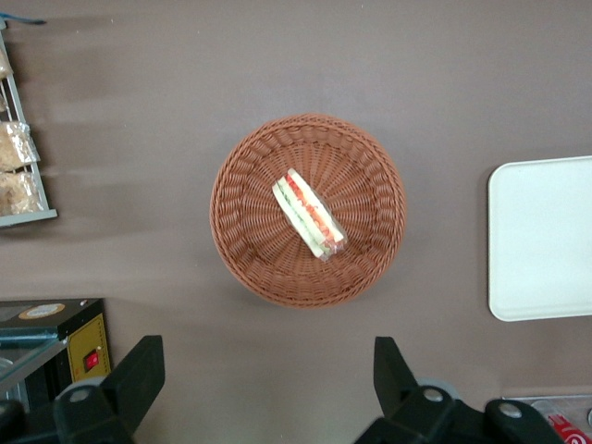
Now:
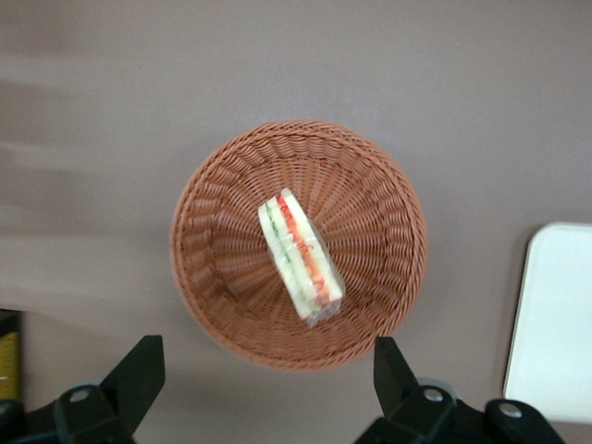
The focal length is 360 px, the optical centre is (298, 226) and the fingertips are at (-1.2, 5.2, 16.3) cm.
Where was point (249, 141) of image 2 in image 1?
[258, 137]
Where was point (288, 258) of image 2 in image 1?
[300, 218]
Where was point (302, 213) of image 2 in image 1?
[306, 184]
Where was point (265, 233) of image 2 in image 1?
[280, 204]
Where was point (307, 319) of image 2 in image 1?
[321, 257]
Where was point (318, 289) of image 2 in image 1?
[326, 235]
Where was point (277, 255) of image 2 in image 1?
[291, 218]
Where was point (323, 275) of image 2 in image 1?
[327, 225]
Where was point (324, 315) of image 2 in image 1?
[333, 253]
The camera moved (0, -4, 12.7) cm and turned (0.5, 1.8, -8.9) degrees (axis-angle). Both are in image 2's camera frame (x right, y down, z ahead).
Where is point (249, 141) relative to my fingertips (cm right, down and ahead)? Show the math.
Match in image 1: (258, 137)
Lens distortion: small
Without the rotation = (258, 137) rotated by (-0.5, -1.8, 8.9) degrees = (261, 134)
Shift in x = 261 − 249 = 12 px
Pixels from centre = 261 − 298 = -37 px
Depth = (focal length × move right − pixels from centre × move ahead) ÷ shift = (360 × 0 − (-37) × 12.7) ÷ 12 = (0 − (-469.9)) ÷ 12 = 469.9 ÷ 12 = 39.2 cm
Right of the camera = (x − centre x) × depth ÷ focal length = (249 − 298) × 39.2 ÷ 360 = -5.3 cm
Down from the camera = (y − centre y) × depth ÷ focal length = (141 − 226) × 39.2 ÷ 360 = -9.3 cm
Offset = (right, down, depth) − fingertips = (-5.3, -9.3, 39.2) − (-1.2, 5.2, 16.3) = (-4.1, -14.5, 22.9) cm
Would the fingertips close on that exact spot? no
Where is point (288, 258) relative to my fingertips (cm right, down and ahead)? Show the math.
Match in image 1: (300, 218)
Lens distortion: small
Without the rotation = (300, 218) rotated by (-0.5, -1.8, 8.9) degrees = (290, 221)
Shift in y = 221 − 258 = -37 px
Pixels from centre = 221 − 226 = -5 px
Depth = (focal length × move down − pixels from centre × move ahead) ÷ shift = (360 × (-4) − (-5) × 12.7) ÷ (-37) = (-1440 − (-63.5)) ÷ (-37) = -1376.5 ÷ (-37) = 37.2 cm
Right of the camera = (x − centre x) × depth ÷ focal length = (288 − 298) × 37.2 ÷ 360 = -1.0 cm
Down from the camera = (y − centre y) × depth ÷ focal length = (258 − 226) × 37.2 ÷ 360 = 3.3 cm
Offset = (right, down, depth) − fingertips = (-1.0, 3.3, 37.2) − (-1.2, 5.2, 16.3) = (0.2, -1.9, 20.9) cm
Would the fingertips close on that exact spot? no
